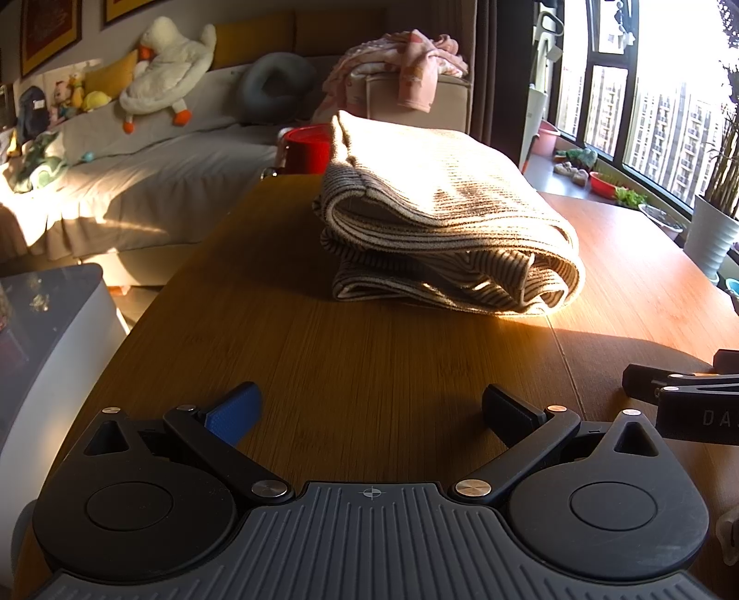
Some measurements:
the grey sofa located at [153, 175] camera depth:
31 inches
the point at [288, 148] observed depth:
19 inches
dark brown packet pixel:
Not visible
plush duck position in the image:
[166, 55]
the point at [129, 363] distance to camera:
7 inches
